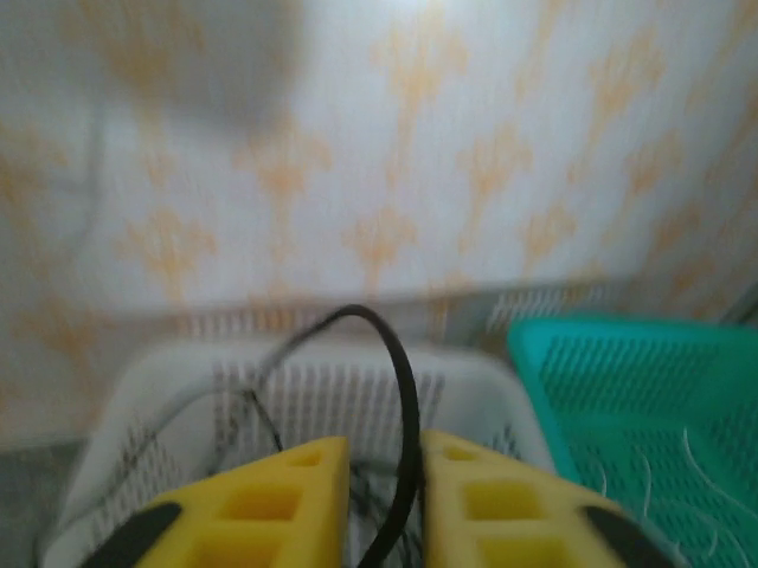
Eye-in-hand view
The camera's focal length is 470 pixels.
**Question:** would 0.4 m of forward travel leave the gripper short of the white basket seen at [335, 387]
**Answer:** no

**Question:** Exercise: find the lateral displacement from the fingertips to the white basket seen at [335, 387].
**Answer:** left: 0.031 m

**Question:** Looking at the gripper, is the teal basket seen at [646, 405] off to its left or its right?
**Answer:** right

**Question:** how far forward must the claw go to be level with the teal basket seen at [646, 405]
**Answer:** 0.280 m

